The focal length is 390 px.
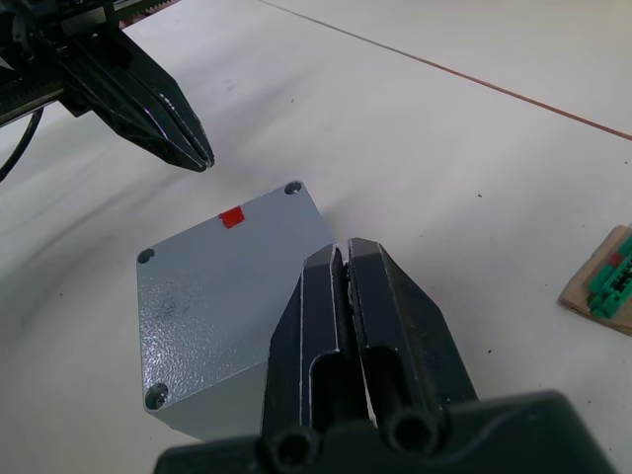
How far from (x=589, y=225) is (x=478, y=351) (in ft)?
0.310

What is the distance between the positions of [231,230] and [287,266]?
2.8cm

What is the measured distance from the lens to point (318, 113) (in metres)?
0.292

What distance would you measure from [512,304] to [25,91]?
8.99 inches

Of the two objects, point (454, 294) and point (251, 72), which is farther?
point (251, 72)

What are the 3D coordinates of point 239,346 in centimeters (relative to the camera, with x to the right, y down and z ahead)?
(-2.2, 3.2, 11.0)

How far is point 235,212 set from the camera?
145 mm

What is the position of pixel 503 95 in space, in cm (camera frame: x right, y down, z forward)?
(13.3, -9.9, 27.3)

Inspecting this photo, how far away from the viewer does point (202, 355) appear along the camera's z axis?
0.110 metres

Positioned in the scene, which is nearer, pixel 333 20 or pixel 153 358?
pixel 153 358

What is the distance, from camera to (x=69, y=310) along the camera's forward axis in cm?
19.5

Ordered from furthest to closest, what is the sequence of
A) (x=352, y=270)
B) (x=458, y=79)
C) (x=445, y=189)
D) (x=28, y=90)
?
(x=458, y=79) > (x=445, y=189) > (x=28, y=90) > (x=352, y=270)

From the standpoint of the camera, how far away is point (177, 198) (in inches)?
9.57

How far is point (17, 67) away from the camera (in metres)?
0.156

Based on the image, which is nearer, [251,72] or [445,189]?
[445,189]

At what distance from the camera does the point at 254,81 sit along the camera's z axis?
1.102 ft

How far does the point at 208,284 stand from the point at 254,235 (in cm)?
2.3

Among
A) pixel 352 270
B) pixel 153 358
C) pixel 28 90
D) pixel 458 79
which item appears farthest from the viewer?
pixel 458 79

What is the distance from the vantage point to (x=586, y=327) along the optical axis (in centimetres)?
15.6

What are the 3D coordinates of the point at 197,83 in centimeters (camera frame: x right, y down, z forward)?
(-10.5, -13.4, 34.1)

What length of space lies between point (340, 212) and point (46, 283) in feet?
0.539

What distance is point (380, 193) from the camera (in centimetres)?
22.4

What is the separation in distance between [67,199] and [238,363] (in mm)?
213
